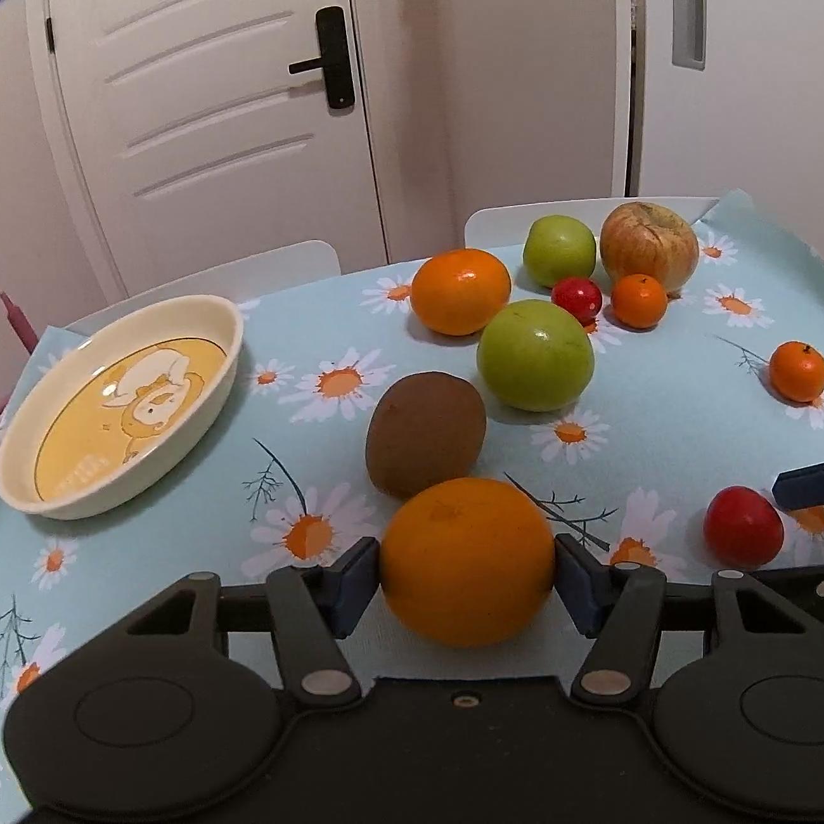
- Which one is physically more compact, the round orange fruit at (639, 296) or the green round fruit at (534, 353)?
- The round orange fruit
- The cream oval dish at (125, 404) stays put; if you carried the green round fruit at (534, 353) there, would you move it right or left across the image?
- Left
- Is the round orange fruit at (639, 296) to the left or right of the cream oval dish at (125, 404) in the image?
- Right
